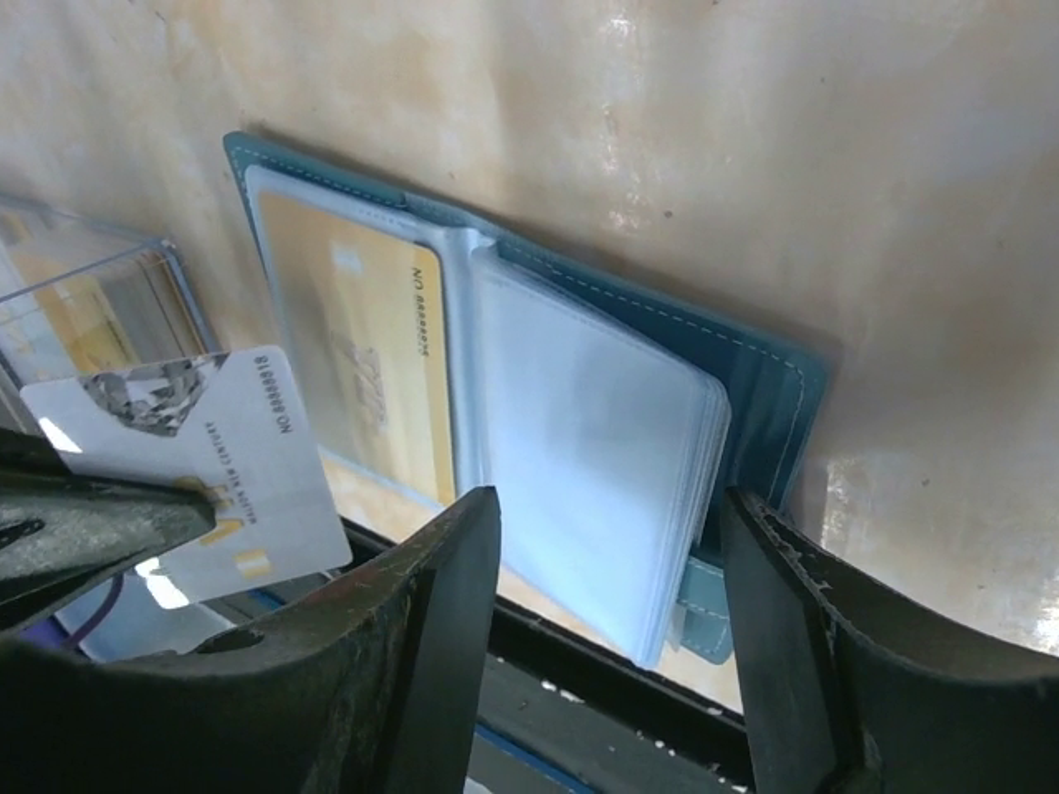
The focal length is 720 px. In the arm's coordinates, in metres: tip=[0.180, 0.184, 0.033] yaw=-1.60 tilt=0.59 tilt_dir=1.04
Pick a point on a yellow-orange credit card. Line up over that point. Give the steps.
Yellow-orange credit card: pixel (358, 280)
Where the gripper would land: (623, 486)
Offset right in the picture: about -0.079 m
Offset up in the picture: about 0.027 m
Picture right, in the arm's axes = (cos(yaw), sin(yaw)) = (cos(-1.60), sin(-1.60)) = (-0.029, -1.000)
Picture up, in the arm's axes = (-sin(yaw), cos(yaw)) = (1.000, -0.029)
Move = offset right * picture right + offset up * picture up = -0.079 * (-0.029, -1.000) + 0.027 * (1.000, -0.029) = (0.029, 0.078) m
Goal = tip + move = (0.180, 0.184) + (0.029, 0.078) = (0.209, 0.262) m
Length of the move = sqrt(0.029^2 + 0.078^2) = 0.083 m
Lined up to begin with (within 0.02 m)? 0.083 >= 0.02, so no
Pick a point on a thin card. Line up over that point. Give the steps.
Thin card: pixel (187, 422)
Where the gripper would land: (623, 486)
Offset right in the picture: about -0.105 m
Offset up in the picture: about -0.003 m
Picture right, in the arm's axes = (cos(yaw), sin(yaw)) = (cos(-1.60), sin(-1.60)) = (-0.029, -1.000)
Picture up, in the arm's axes = (-sin(yaw), cos(yaw)) = (1.000, -0.029)
Move = offset right * picture right + offset up * picture up = -0.105 * (-0.029, -1.000) + (-0.003) * (1.000, -0.029) = (0.000, 0.105) m
Goal = tip + move = (0.180, 0.184) + (0.000, 0.105) = (0.180, 0.289) m
Length of the move = sqrt(0.000^2 + 0.105^2) = 0.105 m
Lined up to begin with (within 0.02 m)? 0.105 >= 0.02, so no
